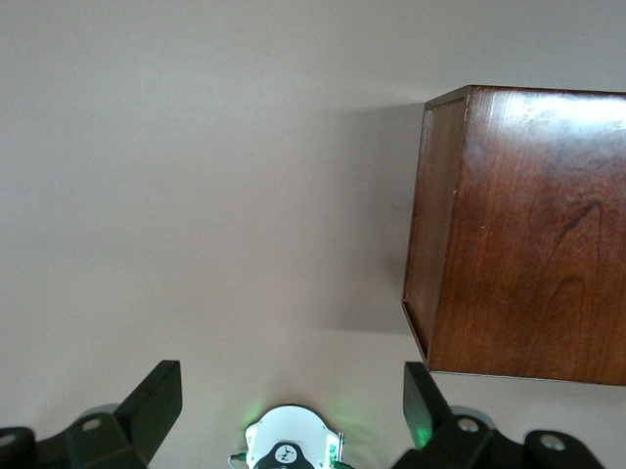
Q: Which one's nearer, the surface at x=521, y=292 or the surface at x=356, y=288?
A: The surface at x=521, y=292
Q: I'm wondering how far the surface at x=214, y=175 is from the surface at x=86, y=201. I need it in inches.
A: Around 9.5 in
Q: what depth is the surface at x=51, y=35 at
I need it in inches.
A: Around 23.8 in
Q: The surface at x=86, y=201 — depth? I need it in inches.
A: Around 26.4 in
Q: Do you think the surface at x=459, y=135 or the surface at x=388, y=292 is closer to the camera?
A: The surface at x=459, y=135
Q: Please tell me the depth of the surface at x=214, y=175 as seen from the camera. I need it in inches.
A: Around 25.4 in
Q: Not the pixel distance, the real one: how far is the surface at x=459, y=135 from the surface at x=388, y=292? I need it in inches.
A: Around 13.3 in
